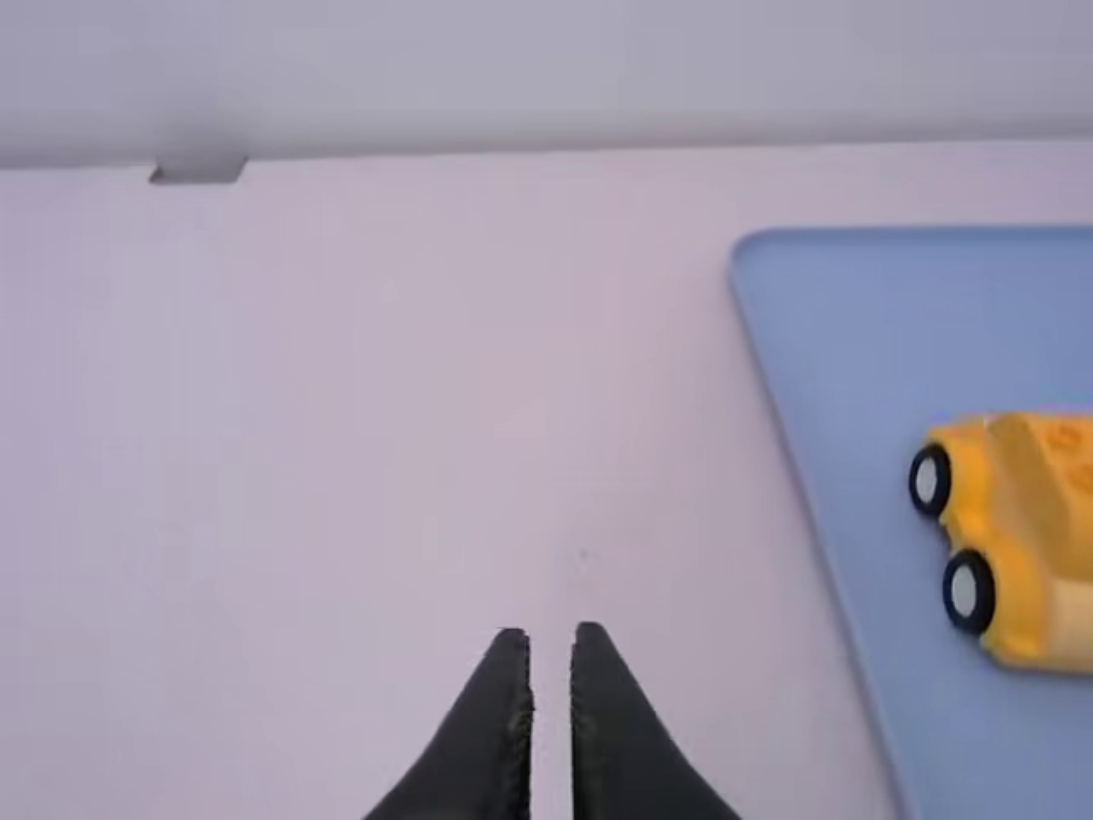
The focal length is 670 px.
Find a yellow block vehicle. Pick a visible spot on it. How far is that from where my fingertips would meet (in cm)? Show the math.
Where the fingertips would meet: at (553, 663), depth ≈ 9.5 cm
Yellow block vehicle: at (1003, 479), depth ≈ 23.7 cm
Forward = object depth - fingertip depth = 23.7 - 9.5 = 14.2 cm
Right of the fingertips ≈ 16.2 cm
Down from the fingertips ≈ -1.3 cm
Straight-line distance = √(forward² + right² + down²) = √(14.2² + 16.2² + (-1.3)²) = 21.6 cm
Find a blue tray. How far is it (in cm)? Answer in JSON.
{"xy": [890, 333], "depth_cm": 34.8}
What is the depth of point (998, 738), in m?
0.207
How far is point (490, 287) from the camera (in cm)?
38.5
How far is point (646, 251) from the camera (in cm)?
40.8
